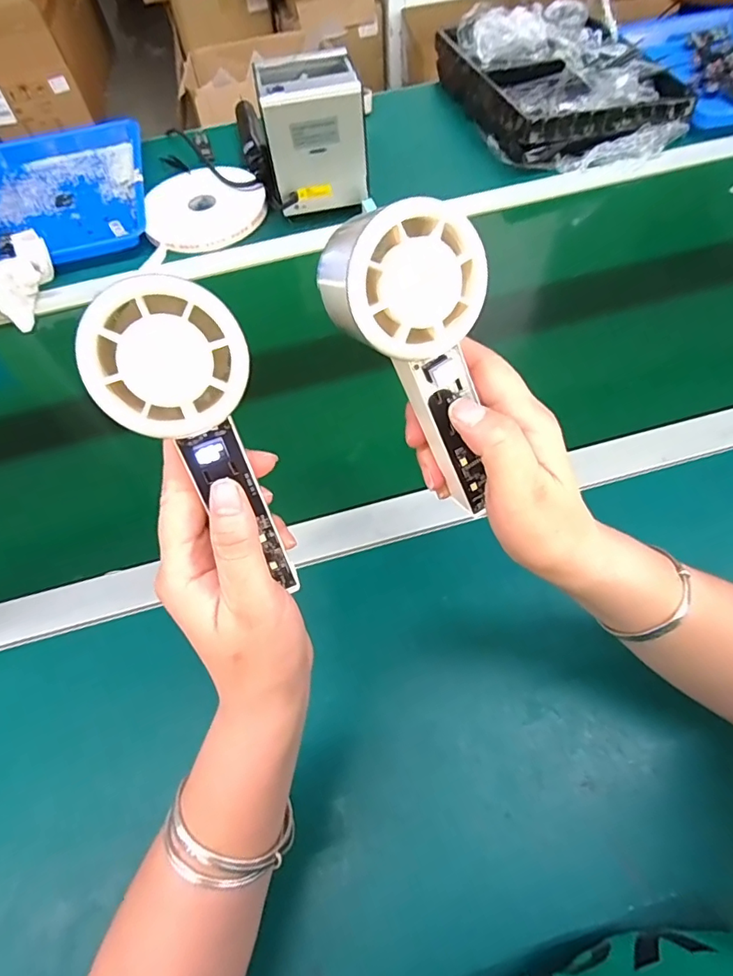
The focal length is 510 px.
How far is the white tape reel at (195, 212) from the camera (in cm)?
72.1
